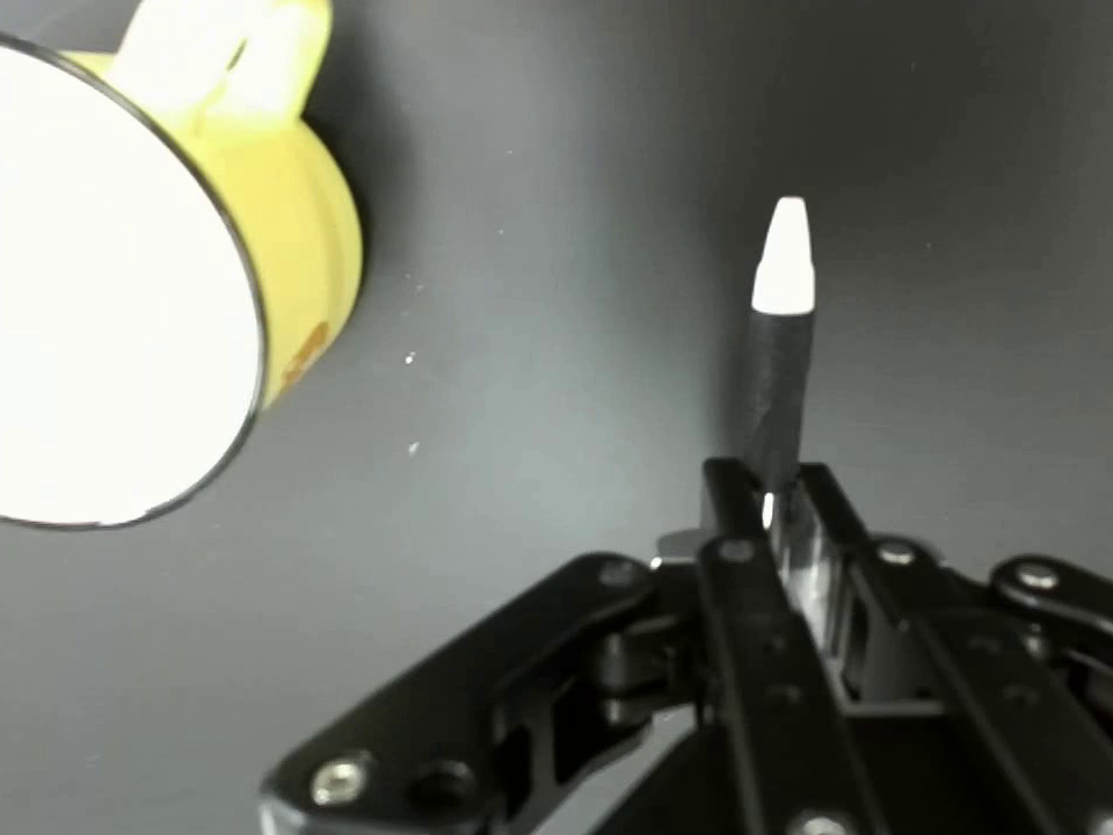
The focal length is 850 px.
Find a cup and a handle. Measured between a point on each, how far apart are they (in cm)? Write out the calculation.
Cup: at (117, 227), depth ≈ 15.3 cm
Handle: at (220, 56), depth ≈ 15.7 cm
Difference in the image plane ≈ 3.7 cm
Depth difference = 15.7 - 15.3 = 0.4 cm
Total distance = sqrt(difference in the image plane^2 + depth difference^2) = sqrt(3.7^2 + 0.4^2) = 3.7 cm
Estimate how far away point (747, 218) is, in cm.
23.7
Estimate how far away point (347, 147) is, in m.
0.23
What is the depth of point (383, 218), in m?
0.24
